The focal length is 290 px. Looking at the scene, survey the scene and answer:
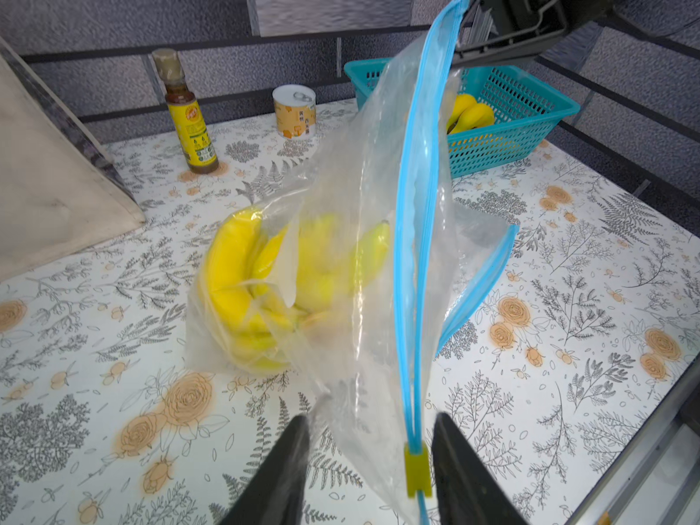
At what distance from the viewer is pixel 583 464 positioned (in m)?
0.261

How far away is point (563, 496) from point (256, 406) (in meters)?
0.281

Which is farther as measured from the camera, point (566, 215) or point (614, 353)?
point (566, 215)

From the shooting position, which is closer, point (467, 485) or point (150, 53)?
point (467, 485)

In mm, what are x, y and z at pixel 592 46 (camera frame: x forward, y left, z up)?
(559, -486, 405)

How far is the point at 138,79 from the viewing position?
50.8 centimetres

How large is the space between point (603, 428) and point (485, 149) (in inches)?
15.03

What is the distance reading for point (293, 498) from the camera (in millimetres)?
80

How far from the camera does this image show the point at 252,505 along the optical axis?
6.2cm

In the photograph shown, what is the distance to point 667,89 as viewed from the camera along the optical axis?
483 mm

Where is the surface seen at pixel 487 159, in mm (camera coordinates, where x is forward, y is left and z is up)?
(506, -244, 170)

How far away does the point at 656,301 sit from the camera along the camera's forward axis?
374 mm

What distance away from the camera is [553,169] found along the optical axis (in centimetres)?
54.9

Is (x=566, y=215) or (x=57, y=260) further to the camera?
(x=566, y=215)

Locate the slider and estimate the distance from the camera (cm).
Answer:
[418, 470], 8.1 cm

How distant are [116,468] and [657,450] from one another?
0.488 metres

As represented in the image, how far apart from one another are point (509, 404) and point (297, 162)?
45.1cm

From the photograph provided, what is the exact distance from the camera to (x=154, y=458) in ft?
0.838
